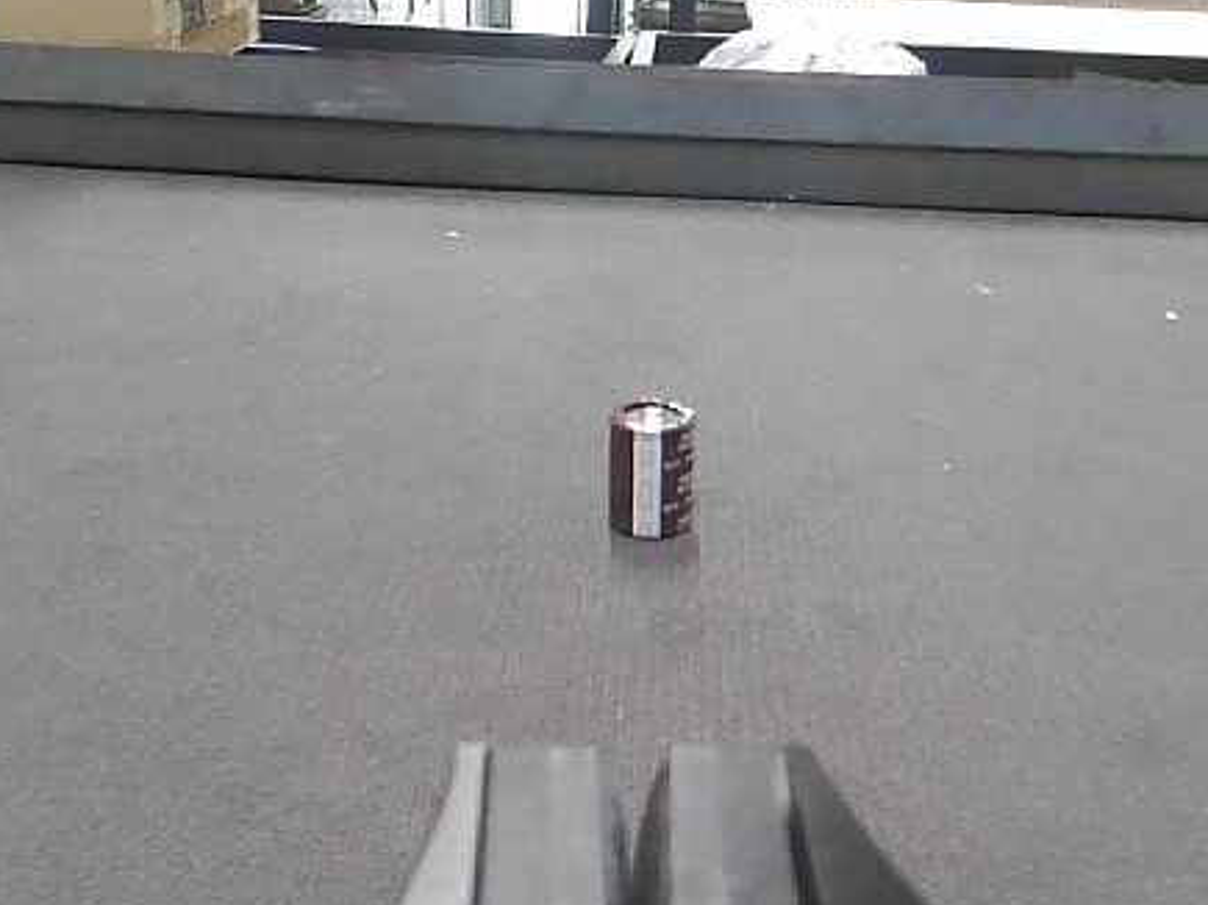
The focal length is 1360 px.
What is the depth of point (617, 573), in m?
0.458
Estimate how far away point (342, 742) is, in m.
0.371
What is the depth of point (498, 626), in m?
0.426
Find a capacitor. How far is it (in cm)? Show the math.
Pixel: (653, 470)
Endpoints: (651, 401), (651, 539)
Size in pixels = 539 - 401 = 138 px
True size ≈ 4.9 cm
Depth = focal length · true size / size in pixels = 1360 · 4.9 / 138 = 48.3 cm
